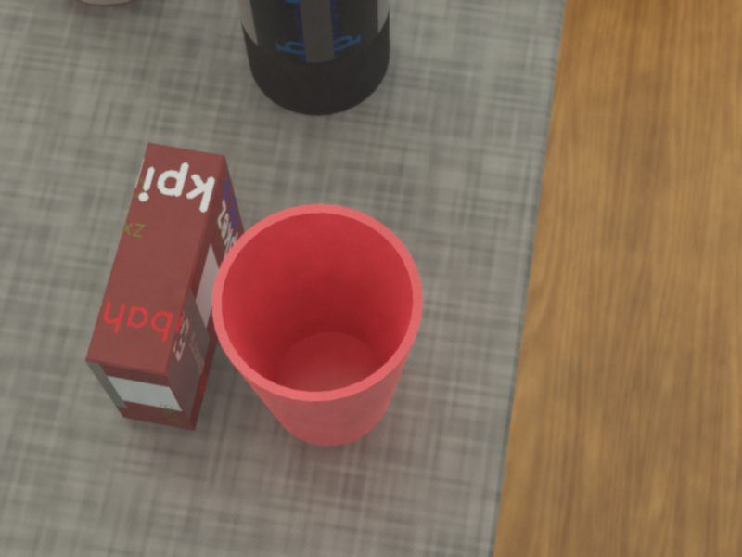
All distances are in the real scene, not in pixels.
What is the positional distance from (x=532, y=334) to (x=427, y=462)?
956 millimetres

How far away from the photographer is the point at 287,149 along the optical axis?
1.790 ft

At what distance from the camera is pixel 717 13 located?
1.588m

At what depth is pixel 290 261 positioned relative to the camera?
0.458 m

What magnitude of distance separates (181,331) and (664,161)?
114.9 cm

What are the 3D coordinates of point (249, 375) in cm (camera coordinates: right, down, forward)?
(-3.8, 3.0, 41.3)

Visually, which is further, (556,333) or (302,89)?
(556,333)

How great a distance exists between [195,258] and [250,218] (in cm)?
8.4

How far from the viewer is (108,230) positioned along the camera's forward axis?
1.750 feet

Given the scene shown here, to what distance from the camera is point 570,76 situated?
1.559 m

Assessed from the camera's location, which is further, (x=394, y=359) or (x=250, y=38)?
(x=250, y=38)

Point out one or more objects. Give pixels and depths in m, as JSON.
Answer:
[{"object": "cup", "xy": [319, 317], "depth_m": 0.500}]

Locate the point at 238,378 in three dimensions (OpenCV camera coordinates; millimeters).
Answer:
(-51, 38, 509)

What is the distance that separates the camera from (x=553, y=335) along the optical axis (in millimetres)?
1438

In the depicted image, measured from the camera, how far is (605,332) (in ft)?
4.718

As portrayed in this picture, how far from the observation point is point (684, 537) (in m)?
1.354

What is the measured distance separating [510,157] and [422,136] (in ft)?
0.122

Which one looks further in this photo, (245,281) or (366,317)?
(366,317)
